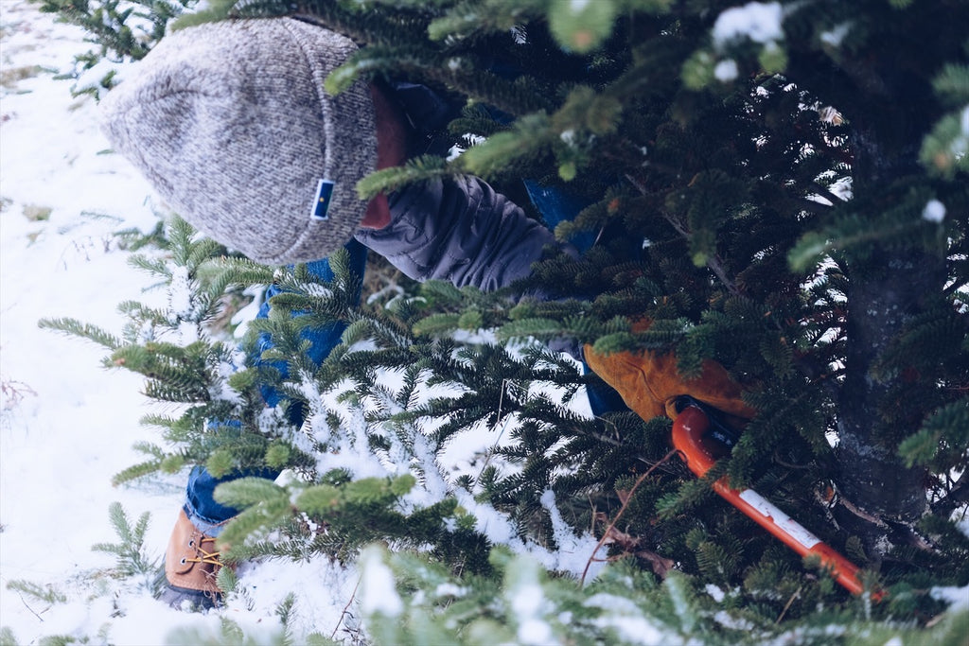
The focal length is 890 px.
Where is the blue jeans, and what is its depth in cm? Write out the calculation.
Position in the image: (328, 339)
Opposite edges: (189, 479), (584, 203)
Span in the image = √((584 − 189)² + (479 − 203)²) = 482 px
Physical span ≈ 75.8 cm
Depth = focal length × physical span / span in the image = 890 × 75.8 / 482 = 140.0 cm
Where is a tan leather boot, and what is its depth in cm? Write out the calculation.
Position in the image: (191, 567)
Opposite edges: (184, 510), (196, 607)
Span in the image = √((196 − 184)² + (607 − 510)²) = 98 px
Physical span ≈ 16.4 cm
Depth = focal length × physical span / span in the image = 890 × 16.4 / 98 = 148.9 cm
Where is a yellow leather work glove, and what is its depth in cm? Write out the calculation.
Position in the image: (664, 382)
Opposite edges: (586, 361), (754, 411)
Span in the image = √((754 − 586)² + (411 − 361)²) = 175 px
Physical span ≈ 23.1 cm
Depth = focal length × physical span / span in the image = 890 × 23.1 / 175 = 117.5 cm
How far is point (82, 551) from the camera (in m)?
1.814
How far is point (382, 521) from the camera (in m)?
0.964
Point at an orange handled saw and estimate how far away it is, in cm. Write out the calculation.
Position in the image: (750, 501)
Opposite edges: (675, 420), (878, 599)
Span in the image = √((878 − 675)² + (599 − 420)²) = 271 px
Physical span ≈ 32.3 cm
Depth = focal length × physical span / span in the image = 890 × 32.3 / 271 = 106.1 cm
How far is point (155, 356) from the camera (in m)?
0.993
